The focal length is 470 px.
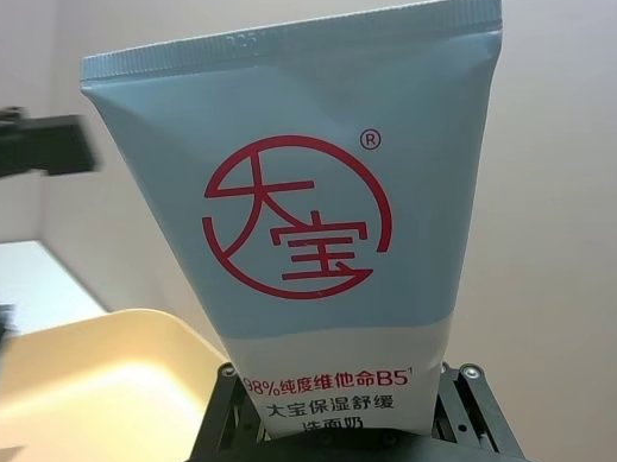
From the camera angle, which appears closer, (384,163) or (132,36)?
(384,163)

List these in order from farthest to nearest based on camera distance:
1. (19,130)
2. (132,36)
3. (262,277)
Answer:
(132,36) > (19,130) > (262,277)

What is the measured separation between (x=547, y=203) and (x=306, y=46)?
0.261 m

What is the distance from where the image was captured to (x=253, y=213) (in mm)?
90

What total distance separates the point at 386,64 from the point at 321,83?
11mm

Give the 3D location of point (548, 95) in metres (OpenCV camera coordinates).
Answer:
(0.147, -0.083, 0.282)

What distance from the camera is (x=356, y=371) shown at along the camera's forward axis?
113 millimetres

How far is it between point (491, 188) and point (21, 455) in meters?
0.465

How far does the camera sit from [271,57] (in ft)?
0.250

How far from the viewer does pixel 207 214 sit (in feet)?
0.298

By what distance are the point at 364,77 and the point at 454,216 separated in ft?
0.104

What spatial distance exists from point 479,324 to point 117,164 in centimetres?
48.5

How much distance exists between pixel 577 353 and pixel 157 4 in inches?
20.70

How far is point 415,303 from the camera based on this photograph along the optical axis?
100 millimetres

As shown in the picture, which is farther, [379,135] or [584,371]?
[584,371]

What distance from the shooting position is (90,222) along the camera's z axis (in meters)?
0.669

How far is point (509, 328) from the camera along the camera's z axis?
310mm

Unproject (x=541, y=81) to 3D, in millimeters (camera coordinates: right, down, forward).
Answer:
(144, -92, 284)

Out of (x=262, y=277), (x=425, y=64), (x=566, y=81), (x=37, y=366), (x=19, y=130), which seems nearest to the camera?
(x=425, y=64)

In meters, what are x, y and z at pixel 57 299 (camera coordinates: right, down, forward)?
(-0.352, 0.097, 0.658)

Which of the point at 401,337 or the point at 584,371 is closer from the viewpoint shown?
the point at 401,337

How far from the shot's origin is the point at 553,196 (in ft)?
0.938

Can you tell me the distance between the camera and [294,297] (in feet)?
0.330
